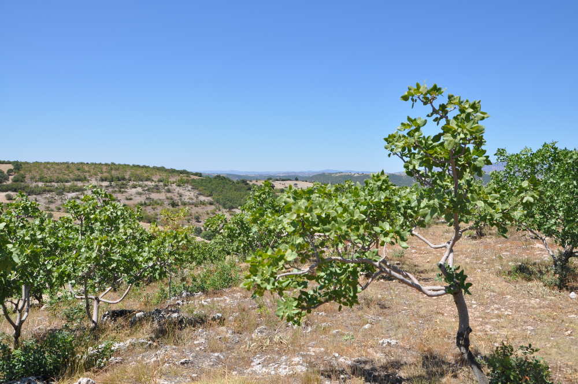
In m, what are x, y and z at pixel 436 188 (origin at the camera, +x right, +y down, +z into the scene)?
(1.54, -0.04, 3.31)

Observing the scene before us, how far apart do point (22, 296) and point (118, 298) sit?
4.41 meters

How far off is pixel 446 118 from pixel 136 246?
6.42 m

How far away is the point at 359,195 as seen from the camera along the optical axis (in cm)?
357

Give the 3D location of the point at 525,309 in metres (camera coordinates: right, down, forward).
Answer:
(6.03, 2.98, 8.09)

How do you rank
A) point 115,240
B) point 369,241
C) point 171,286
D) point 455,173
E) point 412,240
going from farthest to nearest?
point 412,240
point 171,286
point 115,240
point 369,241
point 455,173

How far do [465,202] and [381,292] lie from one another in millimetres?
7667

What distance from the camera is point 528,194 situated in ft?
10.3

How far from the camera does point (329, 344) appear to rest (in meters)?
6.19

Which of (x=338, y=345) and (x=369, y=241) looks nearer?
(x=369, y=241)

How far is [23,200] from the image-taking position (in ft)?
21.4

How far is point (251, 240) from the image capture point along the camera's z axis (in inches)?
429

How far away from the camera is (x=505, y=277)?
34.9 ft

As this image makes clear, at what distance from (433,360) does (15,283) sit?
6346mm

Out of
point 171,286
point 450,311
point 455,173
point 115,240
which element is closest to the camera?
point 455,173

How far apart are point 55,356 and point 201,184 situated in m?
60.7

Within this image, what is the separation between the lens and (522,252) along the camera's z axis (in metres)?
13.4

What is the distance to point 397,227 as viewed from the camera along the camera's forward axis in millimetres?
3416

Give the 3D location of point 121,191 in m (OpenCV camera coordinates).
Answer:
(-26.93, -0.05, 50.88)

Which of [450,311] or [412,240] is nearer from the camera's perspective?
[450,311]

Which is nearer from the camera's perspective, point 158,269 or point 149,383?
point 149,383

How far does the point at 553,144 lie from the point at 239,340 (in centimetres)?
1072

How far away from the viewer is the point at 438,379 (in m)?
4.69
